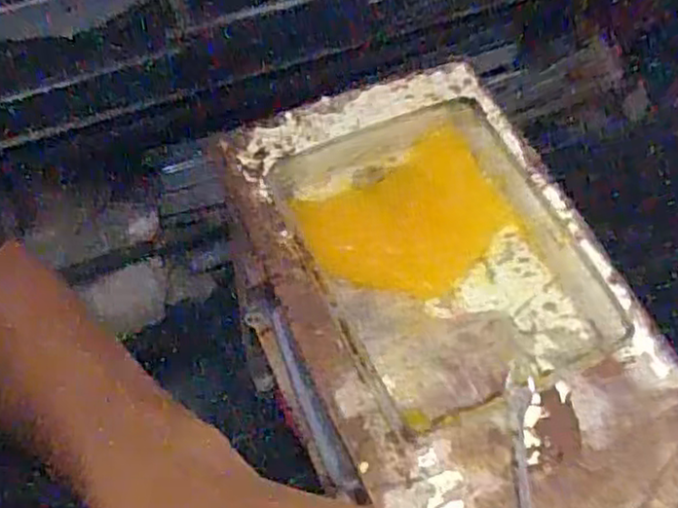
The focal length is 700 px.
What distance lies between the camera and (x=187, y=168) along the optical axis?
89.1cm

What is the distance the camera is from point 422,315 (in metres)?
0.83

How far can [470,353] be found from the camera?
814mm

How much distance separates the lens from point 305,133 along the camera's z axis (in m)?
0.95

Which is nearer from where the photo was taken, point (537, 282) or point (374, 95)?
point (537, 282)

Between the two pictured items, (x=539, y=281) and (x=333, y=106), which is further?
(x=333, y=106)

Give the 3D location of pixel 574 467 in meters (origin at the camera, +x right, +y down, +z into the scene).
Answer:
(0.249, 0.227, 0.759)

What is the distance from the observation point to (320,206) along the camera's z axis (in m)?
0.87

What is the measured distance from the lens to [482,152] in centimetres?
88.7

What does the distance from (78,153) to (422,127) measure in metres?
0.45

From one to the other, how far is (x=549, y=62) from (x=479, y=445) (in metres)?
0.53

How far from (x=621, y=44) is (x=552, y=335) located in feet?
1.30

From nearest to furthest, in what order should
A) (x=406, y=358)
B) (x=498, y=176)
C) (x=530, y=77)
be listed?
1. (x=406, y=358)
2. (x=498, y=176)
3. (x=530, y=77)

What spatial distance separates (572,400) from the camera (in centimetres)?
78.3

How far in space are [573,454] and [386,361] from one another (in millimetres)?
220

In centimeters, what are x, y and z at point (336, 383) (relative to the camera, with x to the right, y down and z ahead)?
(-0.3, 14.9, 80.3)

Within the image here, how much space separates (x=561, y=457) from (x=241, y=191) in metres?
0.48

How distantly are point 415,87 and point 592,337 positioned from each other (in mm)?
413

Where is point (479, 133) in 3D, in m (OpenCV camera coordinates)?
(0.175, -0.150, 0.885)

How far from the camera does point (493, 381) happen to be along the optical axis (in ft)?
2.62

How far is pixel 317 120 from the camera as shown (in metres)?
0.95

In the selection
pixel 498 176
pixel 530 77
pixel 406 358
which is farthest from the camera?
pixel 530 77

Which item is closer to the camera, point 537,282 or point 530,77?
point 537,282
